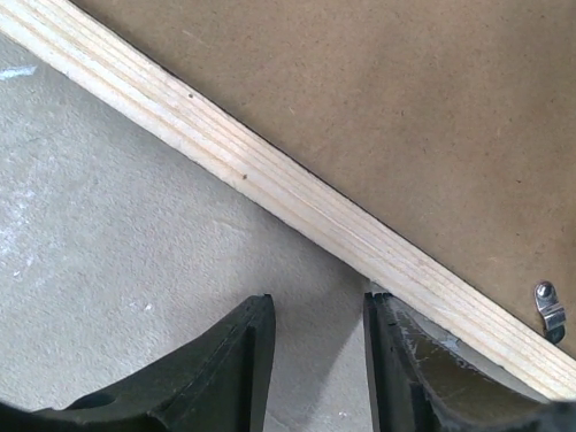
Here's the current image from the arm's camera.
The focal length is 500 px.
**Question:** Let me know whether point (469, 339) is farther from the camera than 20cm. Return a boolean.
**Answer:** false

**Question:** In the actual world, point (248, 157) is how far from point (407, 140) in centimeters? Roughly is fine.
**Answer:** approx. 5cm

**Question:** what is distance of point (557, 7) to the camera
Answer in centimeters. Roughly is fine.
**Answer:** approx. 14cm

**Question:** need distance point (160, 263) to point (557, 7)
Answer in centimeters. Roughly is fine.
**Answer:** approx. 14cm

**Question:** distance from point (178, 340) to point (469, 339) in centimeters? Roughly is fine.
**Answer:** approx. 9cm

